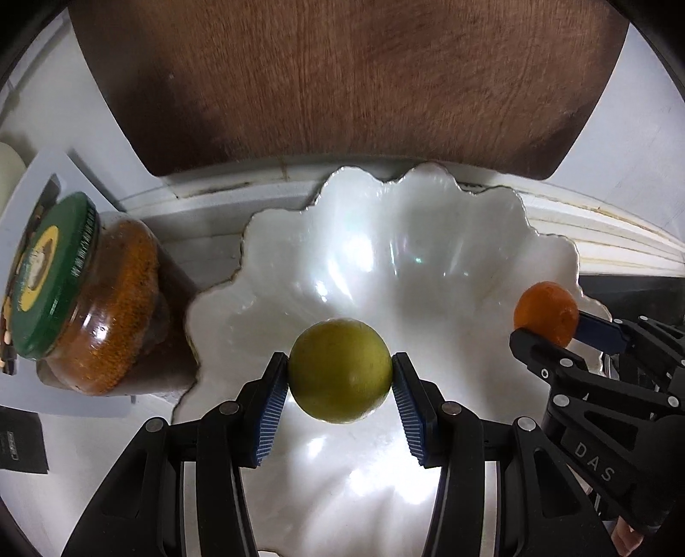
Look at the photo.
* **width across the yellow-green lemon (centimeters):** 4.2
* **estimated 3D distance, the wooden cutting board located at x=342, y=77 to the mandarin located at x=545, y=311 (centimeters):** 15.3
* **farther target (the mandarin, the white scalloped bowl):** white scalloped bowl
